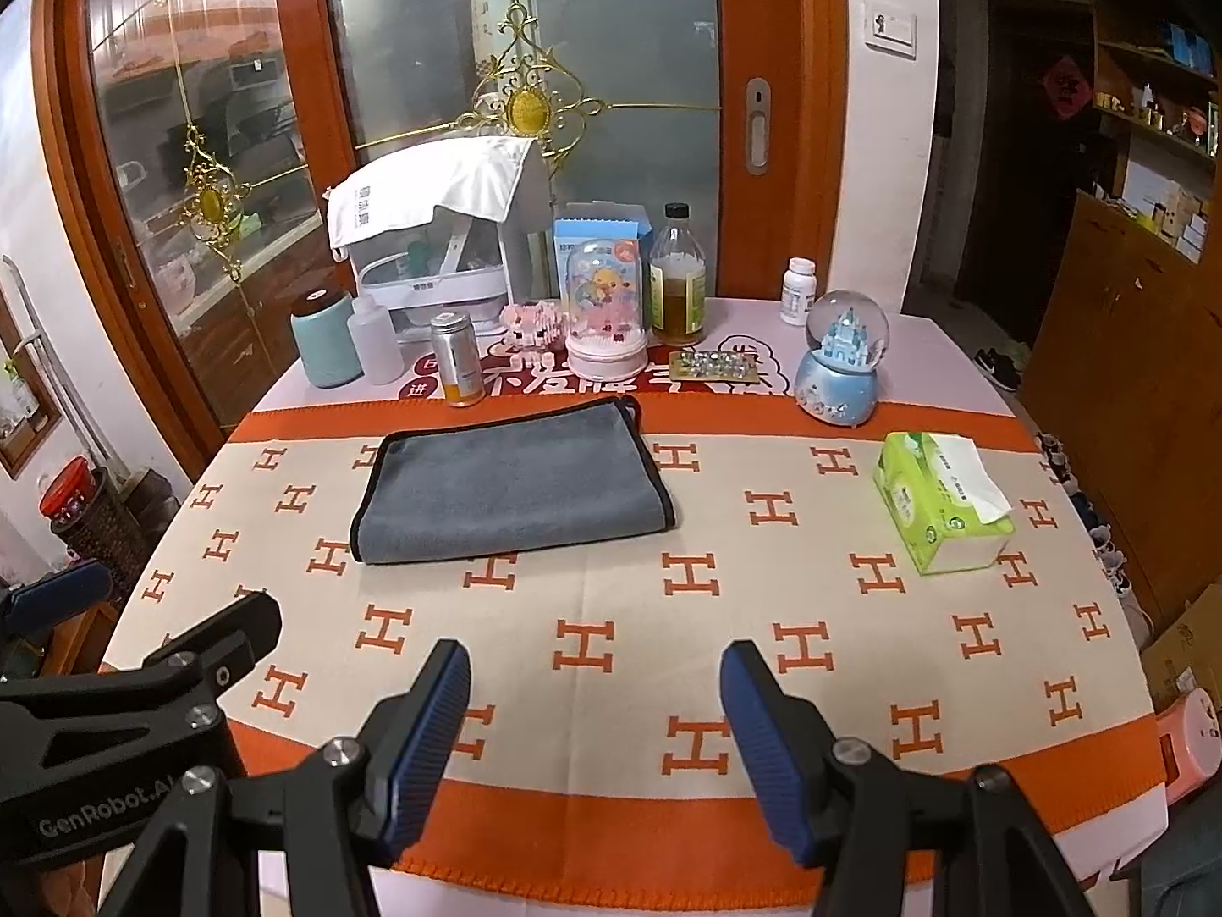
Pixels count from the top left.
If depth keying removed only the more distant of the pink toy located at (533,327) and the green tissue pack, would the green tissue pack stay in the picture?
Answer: yes
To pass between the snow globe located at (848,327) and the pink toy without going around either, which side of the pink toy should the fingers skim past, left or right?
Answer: right
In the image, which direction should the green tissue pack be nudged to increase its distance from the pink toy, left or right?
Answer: right
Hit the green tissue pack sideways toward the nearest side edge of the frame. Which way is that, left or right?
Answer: right
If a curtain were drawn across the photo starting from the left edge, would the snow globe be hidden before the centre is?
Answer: no
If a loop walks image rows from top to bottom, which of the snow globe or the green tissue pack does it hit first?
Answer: the snow globe
